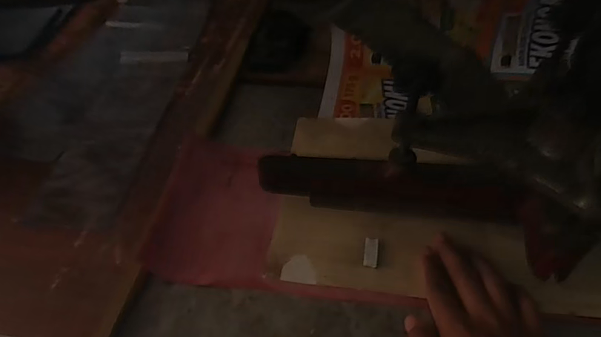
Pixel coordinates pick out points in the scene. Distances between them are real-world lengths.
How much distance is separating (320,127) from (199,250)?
0.214 metres

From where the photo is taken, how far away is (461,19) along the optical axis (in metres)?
0.543

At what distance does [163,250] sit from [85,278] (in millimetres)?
72

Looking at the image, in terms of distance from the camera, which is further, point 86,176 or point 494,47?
point 494,47

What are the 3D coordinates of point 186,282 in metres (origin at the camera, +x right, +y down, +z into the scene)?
(-0.104, 0.104, 0.378)

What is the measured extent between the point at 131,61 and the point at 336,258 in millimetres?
428

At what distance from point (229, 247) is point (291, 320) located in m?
0.095

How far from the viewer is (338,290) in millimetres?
367

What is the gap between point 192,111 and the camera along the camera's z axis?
53.6cm

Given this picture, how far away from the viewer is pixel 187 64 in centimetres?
60.2

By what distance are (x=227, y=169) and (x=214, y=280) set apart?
0.136 meters

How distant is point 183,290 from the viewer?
1.222ft

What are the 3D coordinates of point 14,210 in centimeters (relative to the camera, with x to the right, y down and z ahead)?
(-31.2, 4.7, 45.1)

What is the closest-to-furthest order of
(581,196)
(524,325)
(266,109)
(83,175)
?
(581,196), (524,325), (83,175), (266,109)

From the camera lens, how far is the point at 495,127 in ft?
1.026

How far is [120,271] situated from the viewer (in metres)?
0.376

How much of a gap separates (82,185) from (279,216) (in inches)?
9.68

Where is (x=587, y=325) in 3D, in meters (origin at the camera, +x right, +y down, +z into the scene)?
(0.227, 0.125, 0.337)

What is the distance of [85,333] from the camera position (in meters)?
0.345

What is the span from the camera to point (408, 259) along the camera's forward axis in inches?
14.84

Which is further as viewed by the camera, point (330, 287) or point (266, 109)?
point (266, 109)

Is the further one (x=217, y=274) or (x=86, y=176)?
(x=86, y=176)

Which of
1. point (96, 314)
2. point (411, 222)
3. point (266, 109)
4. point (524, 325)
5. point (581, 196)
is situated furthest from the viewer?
point (266, 109)
